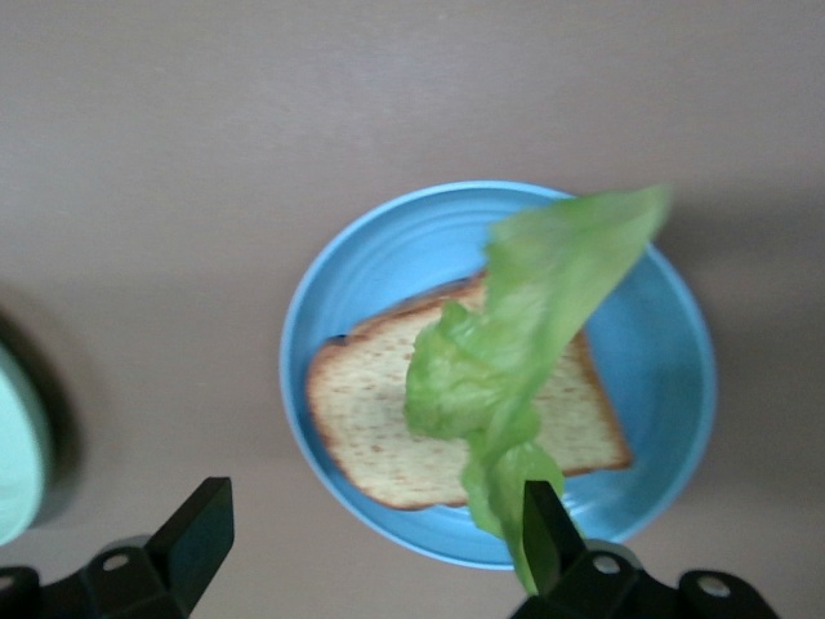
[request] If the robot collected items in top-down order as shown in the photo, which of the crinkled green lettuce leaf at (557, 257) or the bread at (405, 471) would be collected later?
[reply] The bread.
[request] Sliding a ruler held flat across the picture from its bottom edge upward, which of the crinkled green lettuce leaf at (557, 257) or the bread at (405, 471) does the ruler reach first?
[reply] The bread.
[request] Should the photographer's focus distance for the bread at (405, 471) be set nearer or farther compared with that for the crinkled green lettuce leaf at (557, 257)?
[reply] Farther.
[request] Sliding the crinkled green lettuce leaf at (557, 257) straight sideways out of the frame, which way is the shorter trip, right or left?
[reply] Right.
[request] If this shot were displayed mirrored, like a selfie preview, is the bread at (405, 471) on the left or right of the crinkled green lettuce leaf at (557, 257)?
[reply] Right.
